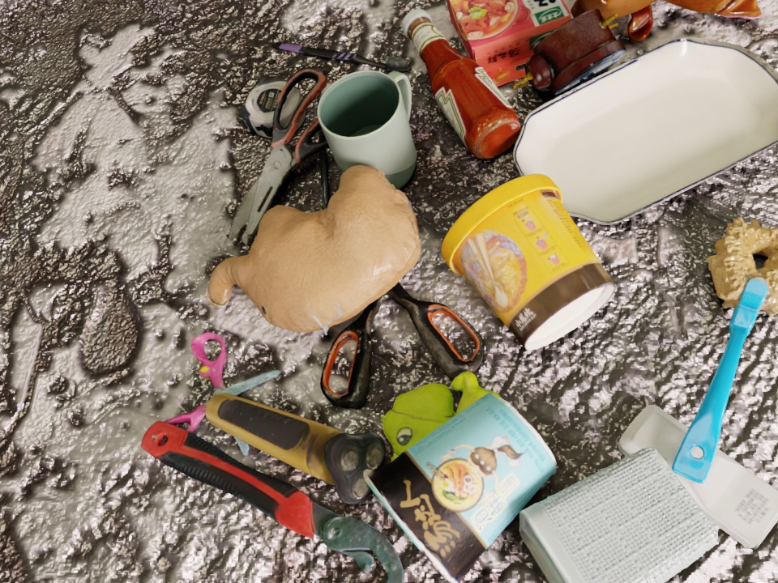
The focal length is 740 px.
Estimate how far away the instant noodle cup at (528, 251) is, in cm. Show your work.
Edge pixels: (481, 197), (578, 327)
Physical span across the view ≈ 14.1 cm
Span in pixels = √((578 − 481)² + (327 − 197)²) = 162 px
Distance from the camera = focal length × physical span / span in pixels = 740 × 14.1 / 162 = 64.4 cm
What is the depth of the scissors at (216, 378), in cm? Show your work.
Edge pixels: (224, 341), (188, 430)
Physical span across the view ≈ 9.1 cm
Span in pixels = √((224 − 188)² + (430 − 341)²) = 96 px
Distance from the camera = focal length × physical span / span in pixels = 740 × 9.1 / 96 = 70.1 cm
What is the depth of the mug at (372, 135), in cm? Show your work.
Edge pixels: (395, 71), (395, 187)
Physical span across the view ≈ 11.7 cm
Span in pixels = 187 − 71 = 116 px
Distance from the camera = focal length × physical span / span in pixels = 740 × 11.7 / 116 = 74.6 cm
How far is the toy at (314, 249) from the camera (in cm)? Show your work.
Edge pixels: (212, 304), (409, 201)
Physical span across the view ≈ 20.9 cm
Span in pixels = √((409 − 212)² + (304 − 201)²) = 222 px
Distance from the camera = focal length × physical span / span in pixels = 740 × 20.9 / 222 = 69.7 cm
